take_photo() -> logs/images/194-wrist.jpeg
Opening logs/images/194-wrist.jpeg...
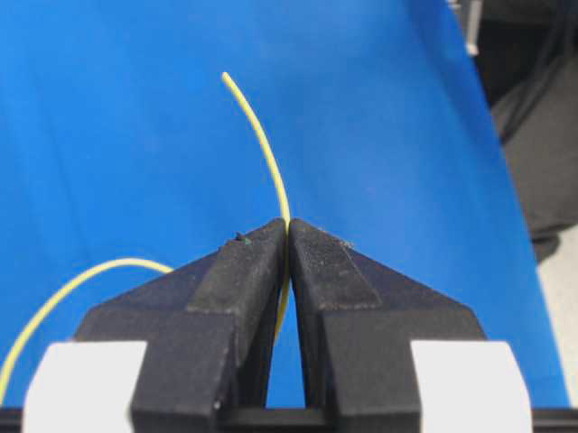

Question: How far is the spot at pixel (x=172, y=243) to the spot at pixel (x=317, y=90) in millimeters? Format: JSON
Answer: {"answer_mm": 102}

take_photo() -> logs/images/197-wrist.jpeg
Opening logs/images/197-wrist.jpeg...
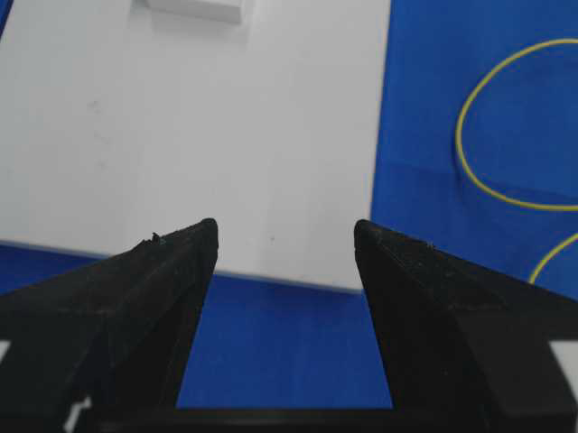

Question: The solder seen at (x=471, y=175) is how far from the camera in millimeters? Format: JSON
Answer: {"answer_mm": 315}

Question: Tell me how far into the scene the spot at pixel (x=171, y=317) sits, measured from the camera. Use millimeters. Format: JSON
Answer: {"answer_mm": 137}

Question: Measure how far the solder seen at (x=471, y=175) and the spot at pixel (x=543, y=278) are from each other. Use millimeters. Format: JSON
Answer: {"answer_mm": 67}

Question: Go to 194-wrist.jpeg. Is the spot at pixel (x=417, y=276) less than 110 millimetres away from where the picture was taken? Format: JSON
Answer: {"answer": false}

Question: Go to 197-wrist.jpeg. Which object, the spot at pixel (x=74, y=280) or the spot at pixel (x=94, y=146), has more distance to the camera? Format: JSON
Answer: {"answer": "spot at pixel (x=94, y=146)"}

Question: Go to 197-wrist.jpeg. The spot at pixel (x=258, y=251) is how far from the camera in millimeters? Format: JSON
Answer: {"answer_mm": 294}

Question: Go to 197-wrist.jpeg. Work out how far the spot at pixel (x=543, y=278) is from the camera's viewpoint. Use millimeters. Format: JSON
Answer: {"answer_mm": 306}

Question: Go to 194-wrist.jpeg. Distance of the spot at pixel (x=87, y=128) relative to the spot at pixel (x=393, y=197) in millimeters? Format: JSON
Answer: {"answer_mm": 147}

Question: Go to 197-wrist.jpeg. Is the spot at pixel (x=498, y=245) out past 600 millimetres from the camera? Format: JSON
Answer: {"answer": false}

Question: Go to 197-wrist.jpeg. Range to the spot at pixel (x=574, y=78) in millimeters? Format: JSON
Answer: {"answer_mm": 348}

